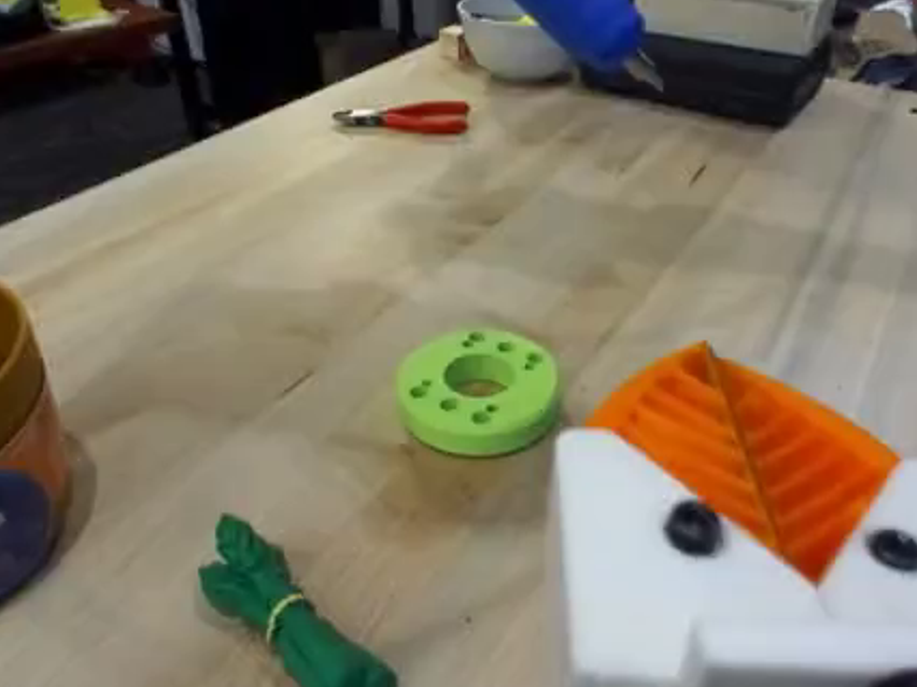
<question>Hey, how wide's the green disc at (478, 375)? Answer in a sentence.</question>
<answer>The physical width of the green disc at (478, 375) comes out to 8.4cm.</answer>
<question>Depth of the green disc at (478, 375) from the viewer? Answer in a sentence.</question>
<answer>The distance between the lens and the green disc at (478, 375) is 44.2cm.</answer>
